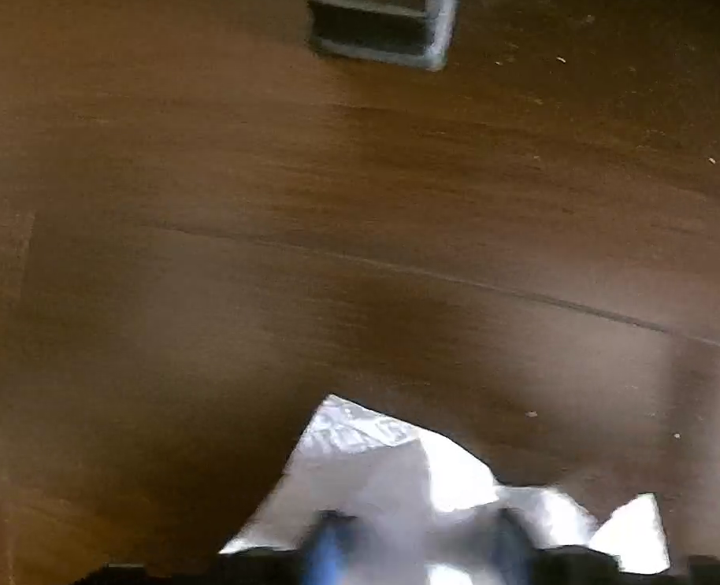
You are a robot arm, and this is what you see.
What's the camera depth reading for the point at (50, 222)?
Answer: 17.3 centimetres.
Q: distance between the point at (468, 283) and the point at (439, 172)?
Answer: 3.3 centimetres.
Is the separation between the point at (439, 172) and the camera under 8 centimetres? Answer yes or no.
Answer: No.
